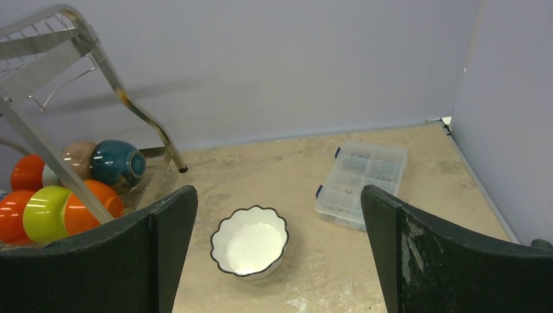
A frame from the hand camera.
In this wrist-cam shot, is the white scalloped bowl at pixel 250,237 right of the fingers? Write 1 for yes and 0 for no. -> 0
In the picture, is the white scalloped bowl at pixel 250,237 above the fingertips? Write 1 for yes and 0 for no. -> 0.
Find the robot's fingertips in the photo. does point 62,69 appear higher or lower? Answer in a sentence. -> Point 62,69 is higher in the photo.
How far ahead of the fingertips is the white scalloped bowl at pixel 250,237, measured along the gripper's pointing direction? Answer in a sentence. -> Depth-wise, along the approach, the white scalloped bowl at pixel 250,237 lies in front of the fingers by 0.139 m.
